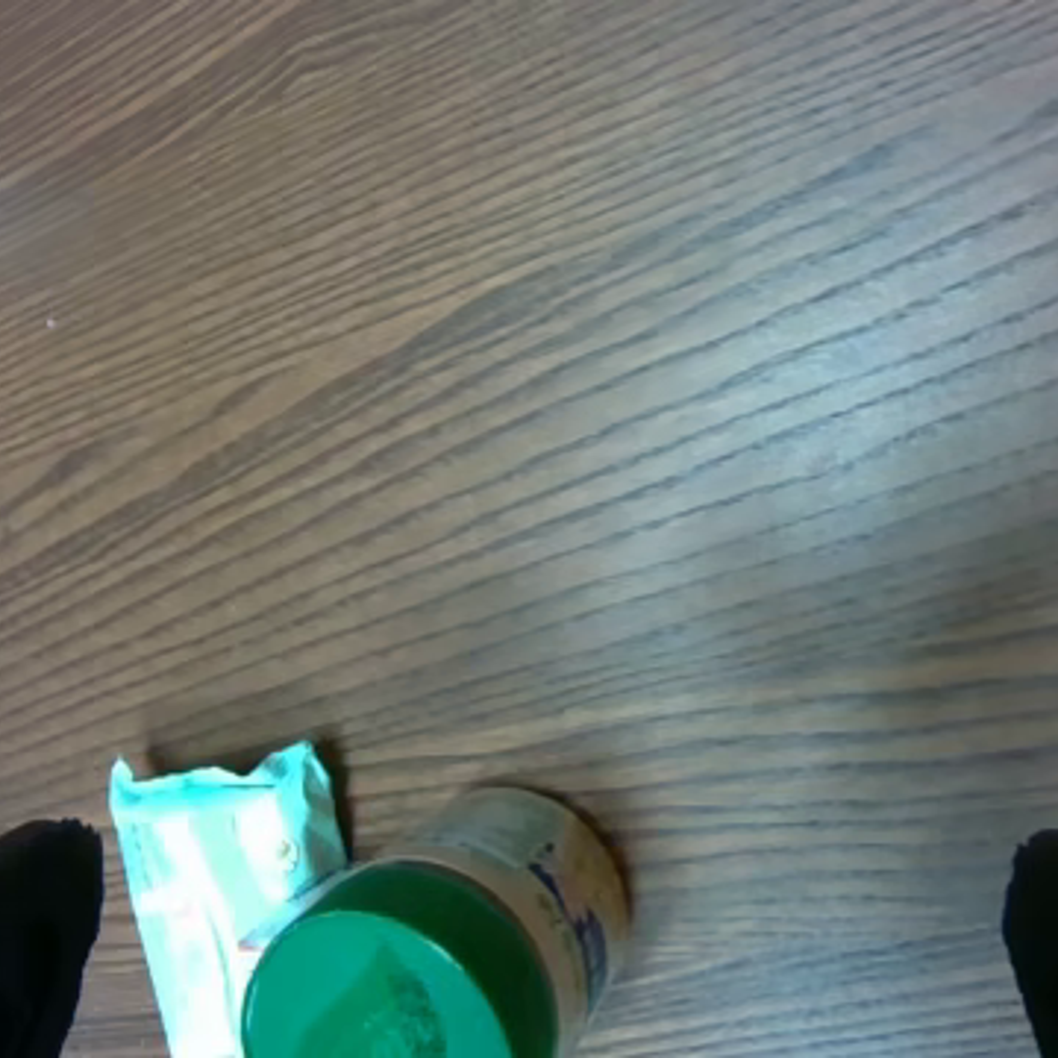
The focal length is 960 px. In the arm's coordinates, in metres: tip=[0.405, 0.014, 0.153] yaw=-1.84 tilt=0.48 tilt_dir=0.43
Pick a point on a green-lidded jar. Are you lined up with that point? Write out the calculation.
Green-lidded jar: pixel (451, 959)
Where the gripper would land: (756, 623)
Error right in the image ≈ -0.048 m
Error up in the image ≈ -0.057 m
Image right, in the arm's axes = (cos(yaw), sin(yaw)) = (cos(-1.84), sin(-1.84)) = (-0.266, -0.964)
Image up, in the arm's axes = (-sin(yaw), cos(yaw)) = (0.964, -0.266)
Move = error right × image right + error up × image up = -0.048 × (-0.266, -0.964) + (-0.057) × (0.964, -0.266) = (-0.042, 0.061) m
Target = tip + move = (0.405, 0.014) + (-0.042, 0.061) = (0.363, 0.075) m
Length of the move = √((-0.042)² + 0.061²) = 0.074 m
Lined up (within 0.02 m)? 0.074 ≥ 0.02, so no
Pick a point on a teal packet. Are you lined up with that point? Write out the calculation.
Teal packet: pixel (227, 836)
Where the gripper would land: (756, 623)
Error right in the image ≈ -0.145 m
Error up in the image ≈ -0.067 m
Image right, in the arm's axes = (cos(yaw), sin(yaw)) = (cos(-1.84), sin(-1.84)) = (-0.266, -0.964)
Image up, in the arm's axes = (-sin(yaw), cos(yaw)) = (0.964, -0.266)
Move = error right × image right + error up × image up = -0.145 × (-0.266, -0.964) + (-0.067) × (0.964, -0.266) = (-0.026, 0.158) m
Target = tip + move = (0.405, 0.014) + (-0.026, 0.158) = (0.379, 0.172) m
Length of the move = √((-0.026)² + 0.158²) = 0.160 m
Lined up (within 0.02 m)? 0.160 ≥ 0.02, so no
